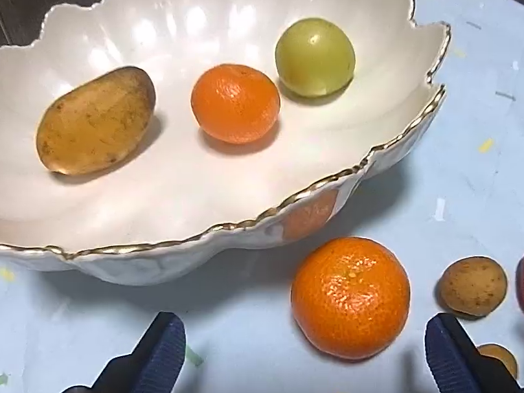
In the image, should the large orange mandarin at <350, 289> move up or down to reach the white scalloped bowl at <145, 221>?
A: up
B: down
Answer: A: up
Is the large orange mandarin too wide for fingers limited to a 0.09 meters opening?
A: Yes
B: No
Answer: B: No
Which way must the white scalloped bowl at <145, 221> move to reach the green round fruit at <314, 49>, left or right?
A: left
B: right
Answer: B: right
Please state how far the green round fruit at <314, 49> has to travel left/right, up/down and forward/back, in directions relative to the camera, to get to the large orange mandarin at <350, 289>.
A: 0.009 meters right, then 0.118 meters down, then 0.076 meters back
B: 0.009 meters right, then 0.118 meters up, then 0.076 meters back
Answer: A: 0.009 meters right, then 0.118 meters down, then 0.076 meters back
